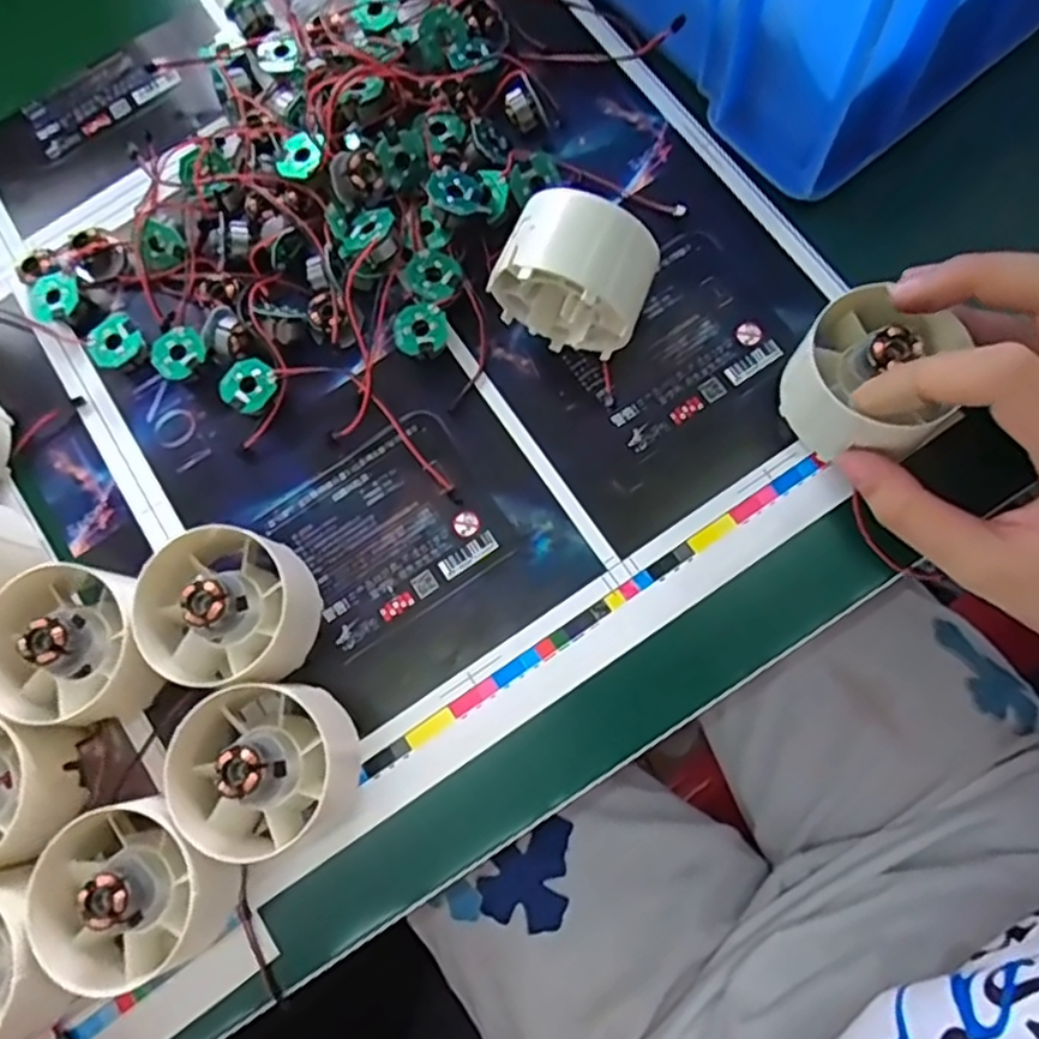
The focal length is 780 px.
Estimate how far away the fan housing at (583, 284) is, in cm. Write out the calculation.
Opposite edges: (624, 208), (553, 351)
True size ≈ 5.6 cm
Size in the image = √((624 − 553)² + (351 − 208)²) = 160 px
Distance from the camera = focal length × true size / size in the image = 780 × 5.6 / 160 = 27.3 cm
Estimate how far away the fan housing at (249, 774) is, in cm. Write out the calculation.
Opposite edges: (163, 773), (360, 773)
True size ≈ 6.3 cm
Size in the image = 360 − 163 = 197 px
Distance from the camera = focal length × true size / size in the image = 780 × 6.3 / 197 = 24.9 cm
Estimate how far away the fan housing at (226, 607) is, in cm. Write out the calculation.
Opposite edges: (132, 607), (322, 607)
True size ≈ 6.4 cm
Size in the image = 322 − 132 = 190 px
Distance from the camera = focal length × true size / size in the image = 780 × 6.4 / 190 = 26.3 cm
